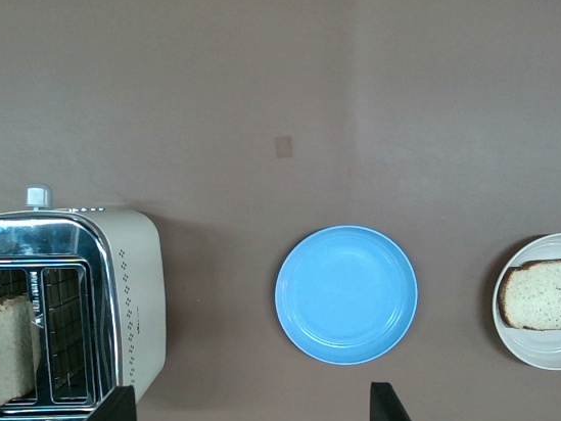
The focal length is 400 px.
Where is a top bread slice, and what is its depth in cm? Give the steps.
Position in the image: (545, 294)
Opposite edges: (545, 261), (550, 329)
Span in the image = sqrt((550 - 545)^2 + (329 - 261)^2) = 68 px
Physical span: about 9.9 cm
Distance = focal length * physical span / span in the image = 400 * 9.9 / 68 = 58.2 cm
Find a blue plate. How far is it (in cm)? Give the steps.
Position in the image: (346, 294)
Opposite edges: (277, 283), (415, 306)
Span in the image = sqrt((415 - 277)^2 + (306 - 283)^2) = 140 px
Physical span: about 19.7 cm
Distance = focal length * physical span / span in the image = 400 * 19.7 / 140 = 56.3 cm
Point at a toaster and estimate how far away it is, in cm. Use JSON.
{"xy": [86, 265], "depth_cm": 38.6}
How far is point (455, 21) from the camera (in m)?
0.537
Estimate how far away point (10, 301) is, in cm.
39.0
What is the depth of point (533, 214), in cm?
56.3
